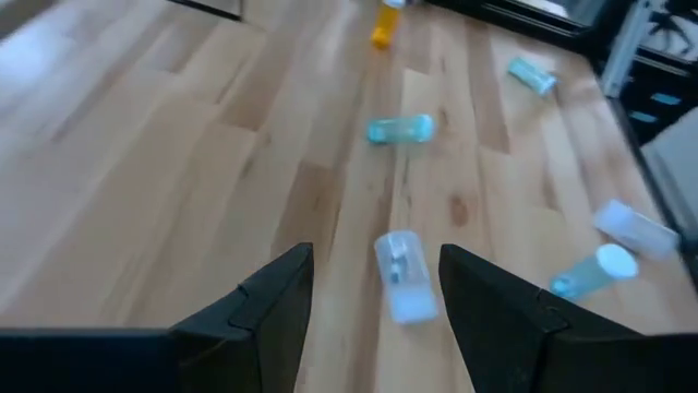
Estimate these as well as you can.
end effector to the blue bottle at (x=396, y=130) axial ... 25.6 cm
fingers to the white cap at (x=616, y=262) forward along the gripper's axis ... 13.0 cm
the white cap at (x=616, y=262) left-right relation to gripper ... Right
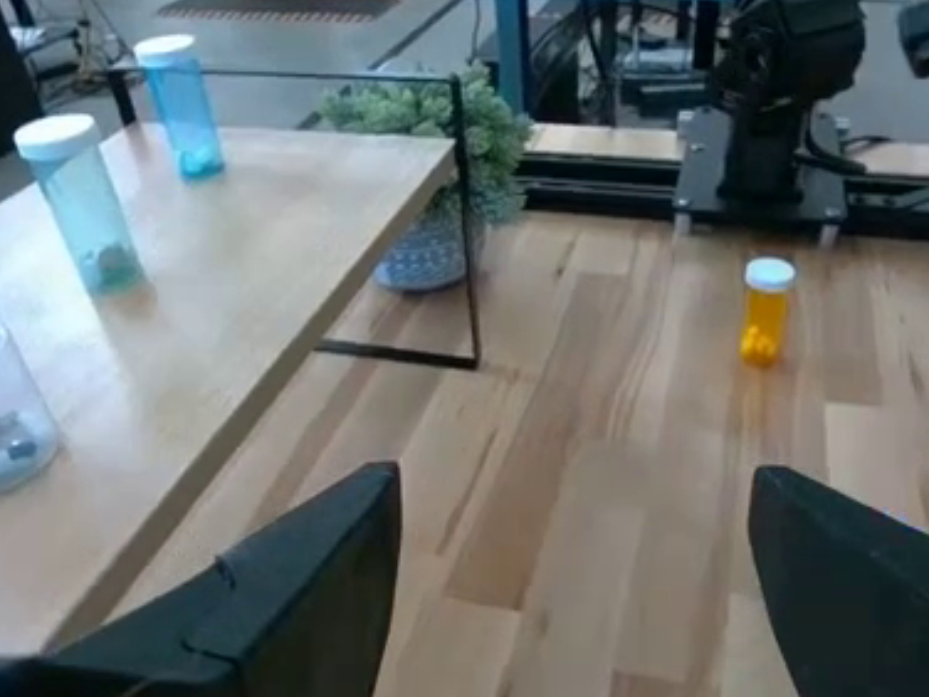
end effector to the white cap at (x=55, y=137) axial ... 19.4 cm
fingers to the orange bottle at (x=769, y=273) forward along the gripper's axis ... 35.0 cm
the white cap at (x=55, y=137) left-right relation to gripper ... Left
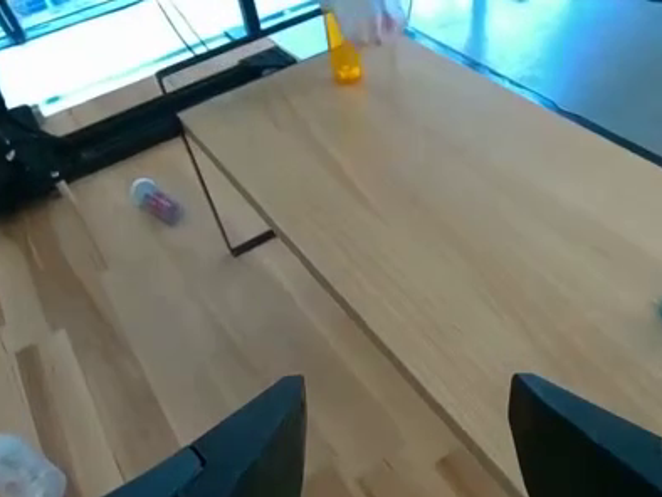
end effector to the bottle at (x=345, y=57) axial ... 34.3 cm
the bottle at (x=345, y=57) left-right relation to gripper ... Left
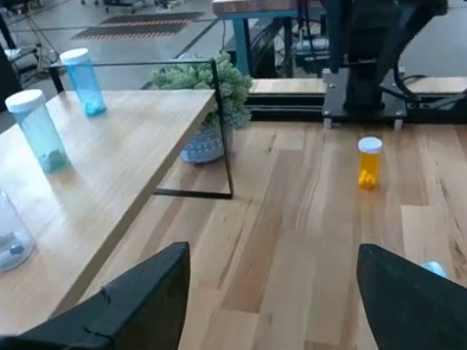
end effector to the orange bottle at (x=369, y=145) axial ... 34.8 cm
the orange bottle at (x=369, y=145) left-right relation to gripper ... Right
